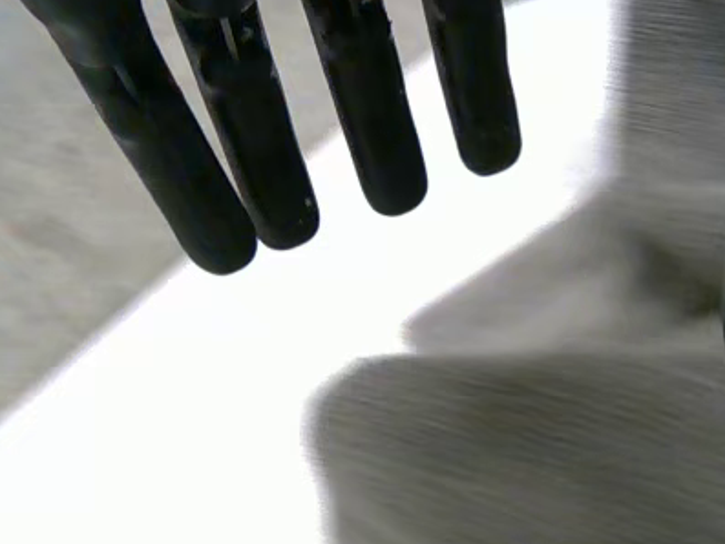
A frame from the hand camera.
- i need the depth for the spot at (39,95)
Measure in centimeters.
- 69.5 centimeters
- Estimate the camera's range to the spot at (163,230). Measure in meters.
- 0.767 meters
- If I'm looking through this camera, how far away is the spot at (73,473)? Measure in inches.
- 19.4 inches
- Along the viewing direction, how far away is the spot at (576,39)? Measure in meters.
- 0.679 meters
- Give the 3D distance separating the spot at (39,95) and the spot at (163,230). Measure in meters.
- 0.164 meters
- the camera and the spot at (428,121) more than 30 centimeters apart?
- Yes
